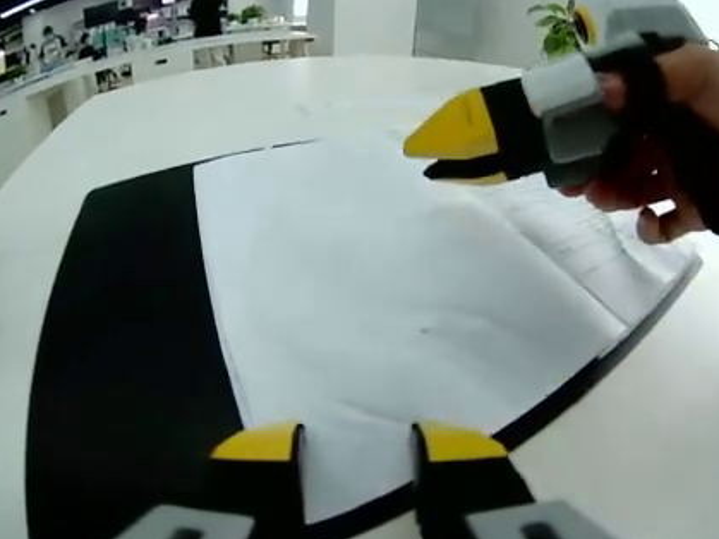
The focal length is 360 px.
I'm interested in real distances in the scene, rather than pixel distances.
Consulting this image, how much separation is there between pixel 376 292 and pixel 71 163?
1.365 feet

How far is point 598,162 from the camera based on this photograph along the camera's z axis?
0.14 m

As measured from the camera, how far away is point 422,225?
221 mm

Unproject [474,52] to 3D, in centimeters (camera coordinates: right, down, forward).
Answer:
(102.9, -192.8, 268.4)

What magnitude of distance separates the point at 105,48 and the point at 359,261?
6011mm

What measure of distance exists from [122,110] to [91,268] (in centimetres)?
50.3

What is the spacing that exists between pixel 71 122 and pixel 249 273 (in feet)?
2.18

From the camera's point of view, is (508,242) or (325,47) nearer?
(508,242)

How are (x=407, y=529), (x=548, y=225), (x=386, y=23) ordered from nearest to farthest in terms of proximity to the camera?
(x=407, y=529) < (x=548, y=225) < (x=386, y=23)

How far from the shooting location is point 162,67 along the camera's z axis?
167.9cm

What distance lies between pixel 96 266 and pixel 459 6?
352.2 centimetres

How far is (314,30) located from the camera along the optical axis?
249.7cm

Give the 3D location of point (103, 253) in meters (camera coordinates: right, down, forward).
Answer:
(-0.172, -0.010, 0.198)

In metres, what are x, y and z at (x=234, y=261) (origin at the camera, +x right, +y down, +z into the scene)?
(-0.071, -0.004, 0.195)

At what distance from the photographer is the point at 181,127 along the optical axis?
39.4cm

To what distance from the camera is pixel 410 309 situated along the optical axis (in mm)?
168

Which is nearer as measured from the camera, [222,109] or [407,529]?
[407,529]

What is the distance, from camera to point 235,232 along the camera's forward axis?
217 millimetres

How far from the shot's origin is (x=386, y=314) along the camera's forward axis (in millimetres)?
166

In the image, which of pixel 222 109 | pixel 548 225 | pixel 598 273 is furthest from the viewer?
pixel 222 109

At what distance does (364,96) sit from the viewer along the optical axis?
0.51m

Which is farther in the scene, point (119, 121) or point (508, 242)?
point (119, 121)

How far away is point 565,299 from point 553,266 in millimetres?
27
